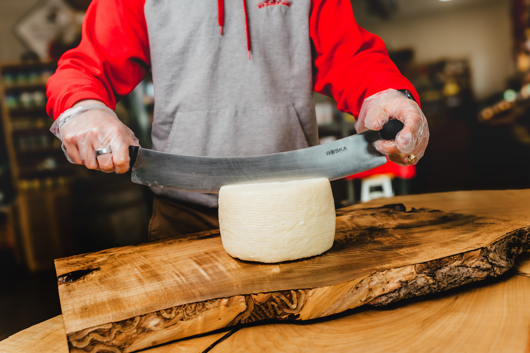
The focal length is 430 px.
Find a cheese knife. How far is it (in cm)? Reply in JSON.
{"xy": [260, 166], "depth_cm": 62.7}
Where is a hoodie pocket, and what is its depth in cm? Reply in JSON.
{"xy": [236, 132], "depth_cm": 76.7}
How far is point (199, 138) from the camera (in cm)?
75.6
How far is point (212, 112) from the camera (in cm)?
75.9
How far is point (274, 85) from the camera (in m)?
0.786
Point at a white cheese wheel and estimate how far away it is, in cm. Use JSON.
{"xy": [277, 219], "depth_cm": 55.3}
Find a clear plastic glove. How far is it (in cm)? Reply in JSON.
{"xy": [94, 137], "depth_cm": 57.4}
